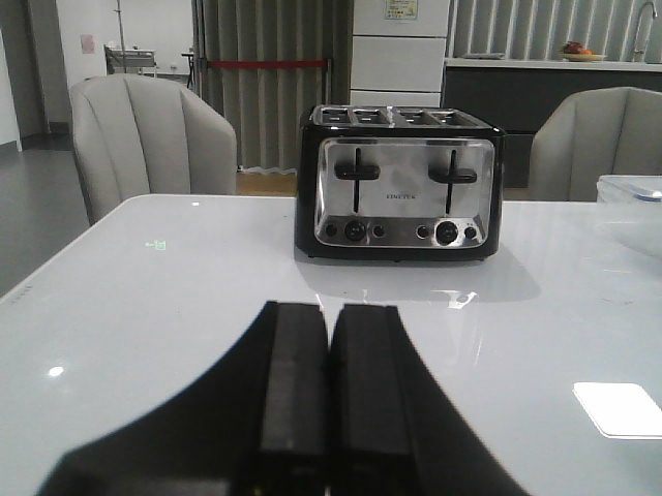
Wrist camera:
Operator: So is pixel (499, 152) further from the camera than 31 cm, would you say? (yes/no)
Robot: Yes
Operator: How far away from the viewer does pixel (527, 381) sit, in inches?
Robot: Around 17.0 in
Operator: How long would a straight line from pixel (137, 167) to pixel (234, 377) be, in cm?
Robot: Around 155.7 cm
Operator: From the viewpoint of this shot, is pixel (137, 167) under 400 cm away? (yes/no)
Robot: Yes
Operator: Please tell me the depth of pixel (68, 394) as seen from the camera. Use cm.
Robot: Around 40.3 cm
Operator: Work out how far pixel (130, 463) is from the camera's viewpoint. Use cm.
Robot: Around 6.1 cm
